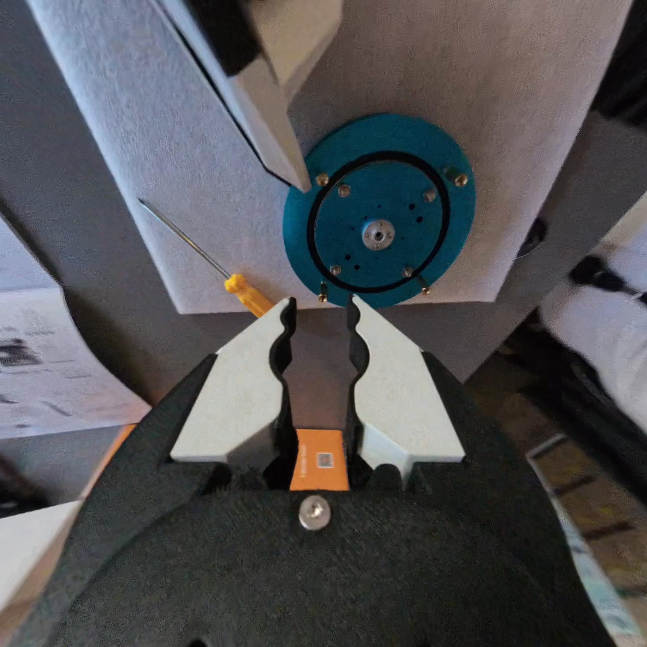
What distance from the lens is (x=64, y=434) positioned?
36.0cm

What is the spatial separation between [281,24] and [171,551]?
0.506ft

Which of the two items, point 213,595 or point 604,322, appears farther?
point 604,322

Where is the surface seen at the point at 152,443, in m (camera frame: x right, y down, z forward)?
(-0.042, 0.029, 0.067)

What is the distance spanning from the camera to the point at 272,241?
0.654 feet

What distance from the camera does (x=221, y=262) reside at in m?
0.208

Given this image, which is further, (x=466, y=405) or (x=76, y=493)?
(x=76, y=493)

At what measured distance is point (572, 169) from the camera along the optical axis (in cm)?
18.0

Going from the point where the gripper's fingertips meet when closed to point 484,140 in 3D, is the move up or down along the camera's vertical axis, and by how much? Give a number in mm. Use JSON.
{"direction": "up", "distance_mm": 96}

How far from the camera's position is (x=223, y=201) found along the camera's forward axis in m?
0.179

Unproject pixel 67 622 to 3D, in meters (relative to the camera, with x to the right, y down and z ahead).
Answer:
(-0.037, 0.043, 0.039)

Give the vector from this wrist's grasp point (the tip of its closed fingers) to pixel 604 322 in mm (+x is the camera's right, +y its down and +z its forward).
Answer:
(308, 13, 145)

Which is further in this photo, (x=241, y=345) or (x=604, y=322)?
(x=604, y=322)

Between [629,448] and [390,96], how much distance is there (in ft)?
2.191

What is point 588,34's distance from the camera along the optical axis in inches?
5.34

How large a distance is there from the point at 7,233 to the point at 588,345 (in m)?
0.564

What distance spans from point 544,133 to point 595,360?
0.999 ft

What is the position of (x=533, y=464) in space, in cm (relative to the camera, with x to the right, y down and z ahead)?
(174.6, 117.4, 225.9)

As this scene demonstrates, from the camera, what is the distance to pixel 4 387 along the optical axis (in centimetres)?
26.4

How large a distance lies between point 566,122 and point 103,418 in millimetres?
501

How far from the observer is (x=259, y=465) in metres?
0.071

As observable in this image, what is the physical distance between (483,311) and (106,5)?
31.5cm

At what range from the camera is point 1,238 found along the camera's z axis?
186mm

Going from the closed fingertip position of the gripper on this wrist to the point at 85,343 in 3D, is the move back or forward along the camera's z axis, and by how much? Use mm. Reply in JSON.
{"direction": "forward", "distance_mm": 85}

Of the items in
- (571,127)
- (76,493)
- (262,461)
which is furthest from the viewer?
(76,493)

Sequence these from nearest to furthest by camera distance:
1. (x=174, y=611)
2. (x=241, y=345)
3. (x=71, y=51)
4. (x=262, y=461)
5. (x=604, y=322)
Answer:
(x=174, y=611) → (x=262, y=461) → (x=241, y=345) → (x=71, y=51) → (x=604, y=322)

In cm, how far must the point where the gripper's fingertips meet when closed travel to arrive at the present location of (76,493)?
64.8
